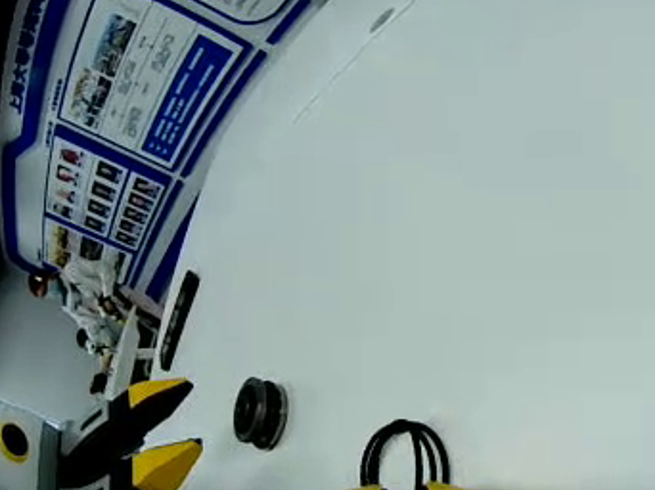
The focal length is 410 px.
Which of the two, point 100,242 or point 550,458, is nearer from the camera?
point 550,458

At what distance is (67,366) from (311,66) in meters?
4.248

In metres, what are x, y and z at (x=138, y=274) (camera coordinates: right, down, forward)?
(-1.875, 0.236, 3.701)

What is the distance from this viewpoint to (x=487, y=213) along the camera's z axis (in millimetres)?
157

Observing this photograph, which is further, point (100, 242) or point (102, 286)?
point (100, 242)

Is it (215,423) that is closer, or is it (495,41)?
(495,41)

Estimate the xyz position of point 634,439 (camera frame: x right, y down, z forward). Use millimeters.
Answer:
(78, 49, 73)

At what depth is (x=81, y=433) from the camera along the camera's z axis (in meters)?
0.232

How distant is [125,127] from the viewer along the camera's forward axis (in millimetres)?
2476

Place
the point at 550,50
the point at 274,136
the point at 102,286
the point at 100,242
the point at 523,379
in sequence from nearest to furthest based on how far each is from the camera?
1. the point at 523,379
2. the point at 550,50
3. the point at 274,136
4. the point at 102,286
5. the point at 100,242

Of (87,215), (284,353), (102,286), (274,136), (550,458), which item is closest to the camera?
(550,458)

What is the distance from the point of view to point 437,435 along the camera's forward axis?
130 millimetres

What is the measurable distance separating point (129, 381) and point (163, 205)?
5.271ft

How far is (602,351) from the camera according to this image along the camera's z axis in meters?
0.093

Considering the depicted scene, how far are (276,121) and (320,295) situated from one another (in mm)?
418

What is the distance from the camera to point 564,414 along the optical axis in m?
0.095

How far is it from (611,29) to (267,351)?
0.289 metres

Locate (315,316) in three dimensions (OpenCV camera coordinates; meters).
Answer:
(-0.008, 0.043, 0.242)

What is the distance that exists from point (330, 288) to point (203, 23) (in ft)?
7.517

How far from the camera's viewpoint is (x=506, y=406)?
0.112m

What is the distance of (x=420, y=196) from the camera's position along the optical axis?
0.665 feet

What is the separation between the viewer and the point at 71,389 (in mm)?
3417

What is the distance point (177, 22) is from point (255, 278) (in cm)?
222.6
